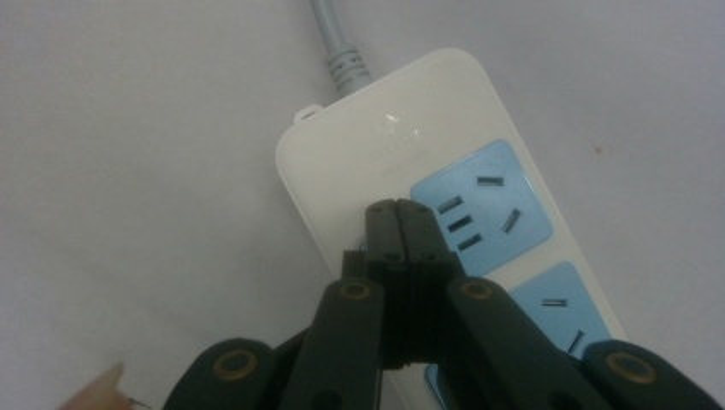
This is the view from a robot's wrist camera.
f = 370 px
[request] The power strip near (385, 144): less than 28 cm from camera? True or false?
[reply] True.
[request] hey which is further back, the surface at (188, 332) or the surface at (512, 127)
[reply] The surface at (188, 332).
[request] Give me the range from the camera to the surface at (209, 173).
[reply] 13.8 cm.
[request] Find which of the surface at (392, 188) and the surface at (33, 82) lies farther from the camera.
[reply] The surface at (33, 82).
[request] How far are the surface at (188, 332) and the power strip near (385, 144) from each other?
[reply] 10.1 cm.
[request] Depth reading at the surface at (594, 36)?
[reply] 14.4 cm.
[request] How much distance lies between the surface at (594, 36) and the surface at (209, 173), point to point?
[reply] 15.8 cm.
